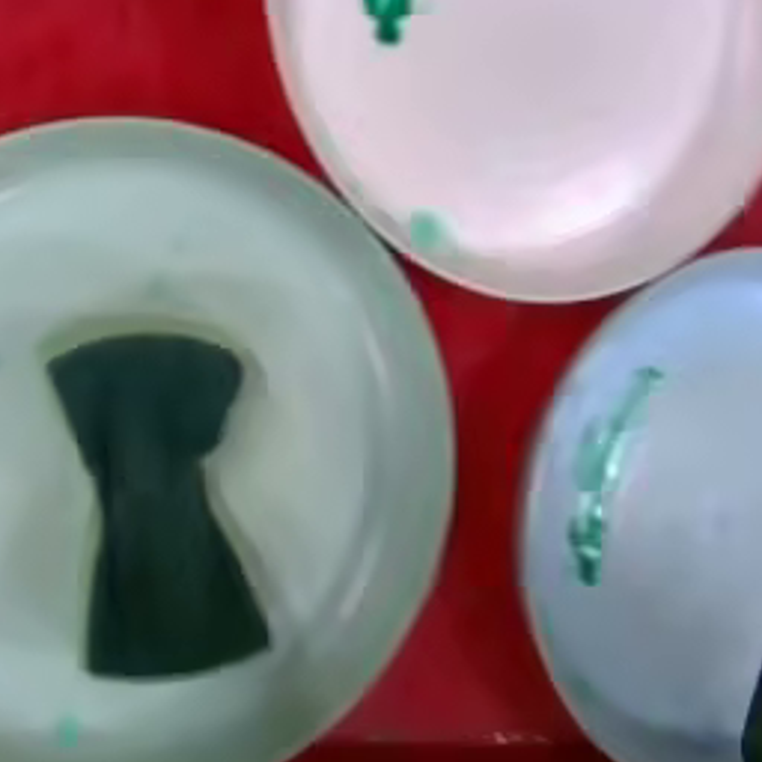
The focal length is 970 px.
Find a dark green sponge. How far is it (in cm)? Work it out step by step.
Position in the image: (156, 540)
Endpoints: (140, 335), (178, 673)
Apparent size = √((178 − 140)² + (673 − 335)²) = 340 px
Real size ≈ 8.9 cm
Depth = focal length × real size / apparent size = 970 × 8.9 / 340 = 25.4 cm
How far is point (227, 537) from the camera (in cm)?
26.2
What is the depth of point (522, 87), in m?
0.30
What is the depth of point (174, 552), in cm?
25.0
